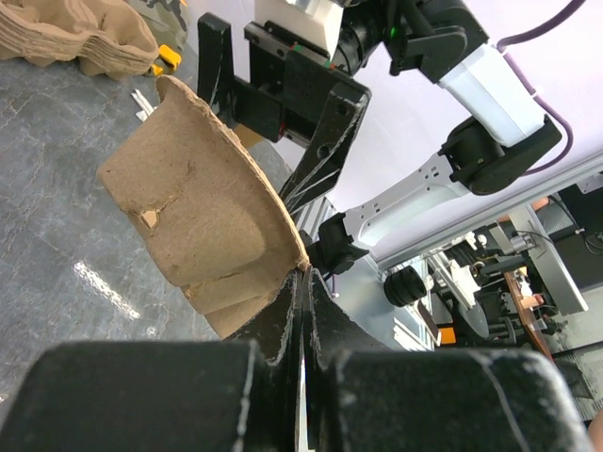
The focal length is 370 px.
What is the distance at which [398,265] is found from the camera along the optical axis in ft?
3.454

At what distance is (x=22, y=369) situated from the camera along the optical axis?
317mm

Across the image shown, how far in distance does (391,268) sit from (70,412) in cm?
104.5

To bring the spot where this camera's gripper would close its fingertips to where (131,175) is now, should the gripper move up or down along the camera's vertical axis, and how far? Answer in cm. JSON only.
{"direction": "up", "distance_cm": 4.2}

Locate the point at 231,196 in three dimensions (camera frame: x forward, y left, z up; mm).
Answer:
(154, 31, 13)

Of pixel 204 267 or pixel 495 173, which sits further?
pixel 495 173

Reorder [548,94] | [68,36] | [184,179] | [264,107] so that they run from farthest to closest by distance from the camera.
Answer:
[548,94], [68,36], [264,107], [184,179]

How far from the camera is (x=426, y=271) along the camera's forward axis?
1.309 meters

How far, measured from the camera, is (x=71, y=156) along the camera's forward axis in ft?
1.467

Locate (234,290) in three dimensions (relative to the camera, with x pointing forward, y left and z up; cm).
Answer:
(17.2, 3.4, -2.9)

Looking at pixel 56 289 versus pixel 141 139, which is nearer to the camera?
pixel 141 139

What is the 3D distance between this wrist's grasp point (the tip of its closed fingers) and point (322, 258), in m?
0.506

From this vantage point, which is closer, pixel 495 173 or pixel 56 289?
pixel 56 289

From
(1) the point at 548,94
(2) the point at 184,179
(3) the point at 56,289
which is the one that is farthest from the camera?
(1) the point at 548,94

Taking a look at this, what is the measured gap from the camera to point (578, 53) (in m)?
0.659

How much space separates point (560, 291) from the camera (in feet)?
3.467

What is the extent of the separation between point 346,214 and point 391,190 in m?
0.089

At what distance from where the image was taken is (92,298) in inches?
15.35

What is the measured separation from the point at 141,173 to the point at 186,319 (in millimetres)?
344

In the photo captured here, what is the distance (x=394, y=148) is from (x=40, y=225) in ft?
2.343

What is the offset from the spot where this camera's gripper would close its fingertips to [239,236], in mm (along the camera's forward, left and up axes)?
(5, 26, 15)

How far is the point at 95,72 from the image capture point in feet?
1.705

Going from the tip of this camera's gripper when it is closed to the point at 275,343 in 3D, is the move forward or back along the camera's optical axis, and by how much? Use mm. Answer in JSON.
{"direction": "back", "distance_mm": 74}

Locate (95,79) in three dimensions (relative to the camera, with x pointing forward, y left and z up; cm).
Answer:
(53.6, 31.0, 21.7)

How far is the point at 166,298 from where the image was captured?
0.462m

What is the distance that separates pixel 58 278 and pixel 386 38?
0.390 meters

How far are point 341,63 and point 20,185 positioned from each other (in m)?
0.354
